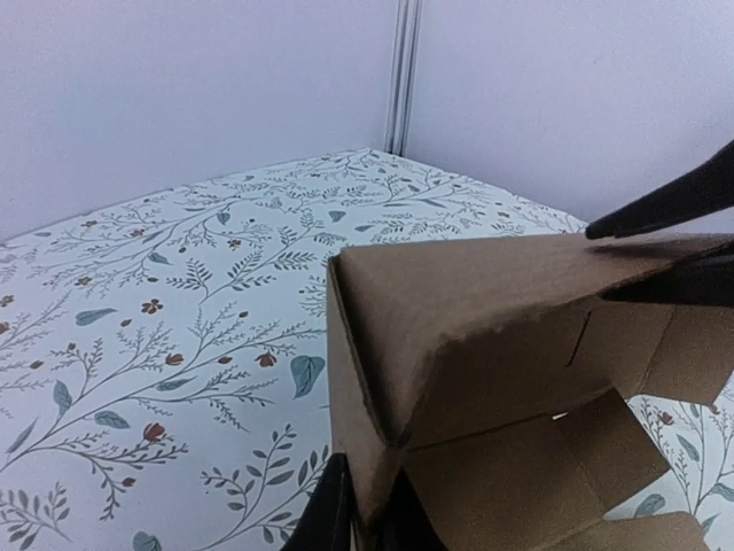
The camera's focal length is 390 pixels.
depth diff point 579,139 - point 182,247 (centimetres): 17.4
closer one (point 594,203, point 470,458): point 470,458
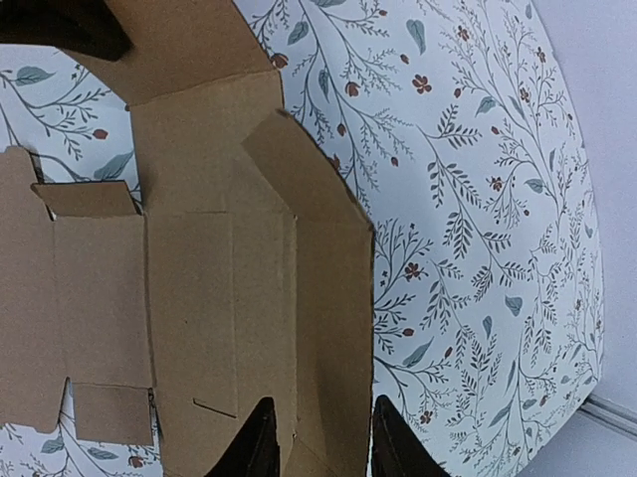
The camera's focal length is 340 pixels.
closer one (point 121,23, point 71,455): point 121,23
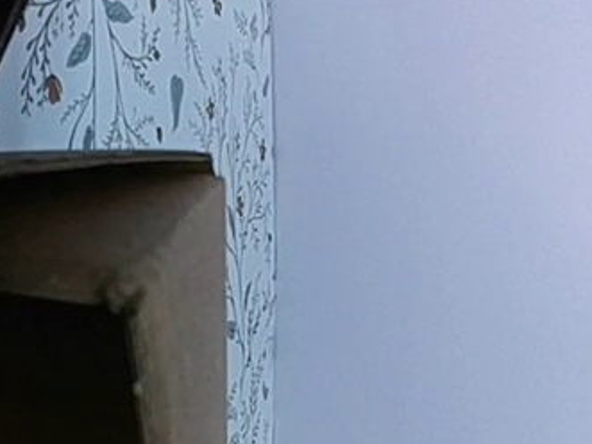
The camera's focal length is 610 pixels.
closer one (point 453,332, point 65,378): point 65,378
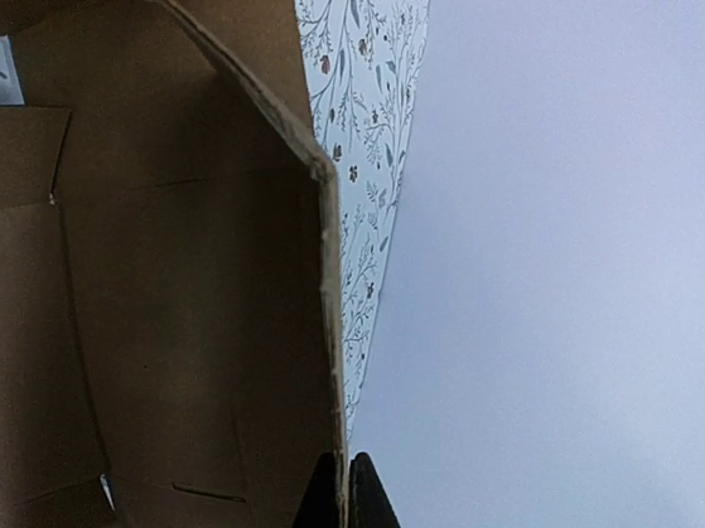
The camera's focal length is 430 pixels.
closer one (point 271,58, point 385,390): point 271,58
